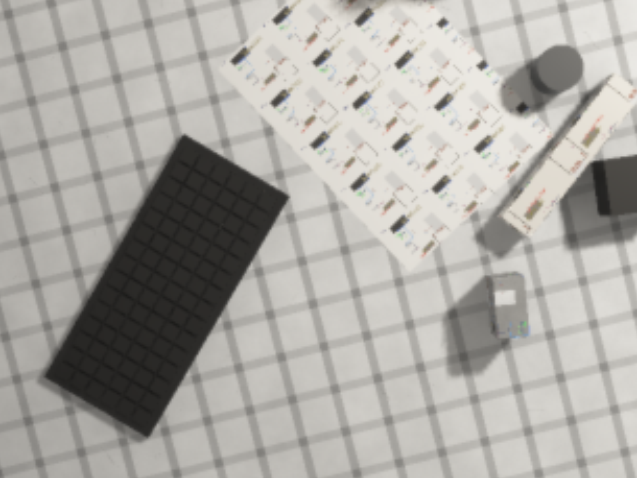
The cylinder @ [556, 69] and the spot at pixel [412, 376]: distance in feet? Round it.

1 ft

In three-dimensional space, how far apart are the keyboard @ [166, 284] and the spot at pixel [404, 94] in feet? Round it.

1 ft

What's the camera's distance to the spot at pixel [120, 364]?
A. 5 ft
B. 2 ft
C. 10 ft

A. 5 ft

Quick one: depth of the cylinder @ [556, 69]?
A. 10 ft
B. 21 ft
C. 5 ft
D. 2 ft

C. 5 ft

